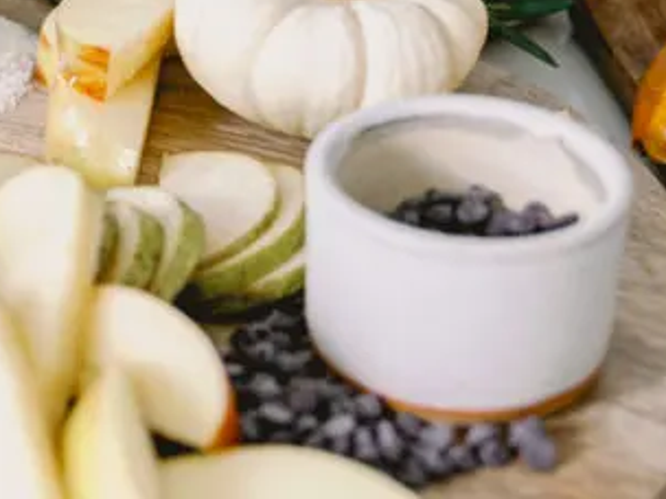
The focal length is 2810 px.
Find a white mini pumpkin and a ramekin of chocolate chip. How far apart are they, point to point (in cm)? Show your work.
White mini pumpkin: pixel (325, 22), depth ≈ 67.7 cm
Ramekin of chocolate chip: pixel (467, 257), depth ≈ 58.0 cm
Difference across the image ≈ 5.3 cm
Depth difference = 67.7 - 58.0 = 9.7 cm
Distance = √(difference across the image² + depth difference²) = √(5.3² + 9.7²) = 11.1 cm
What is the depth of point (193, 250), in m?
0.63
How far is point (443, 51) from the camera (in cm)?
68.1
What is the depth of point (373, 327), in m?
0.60
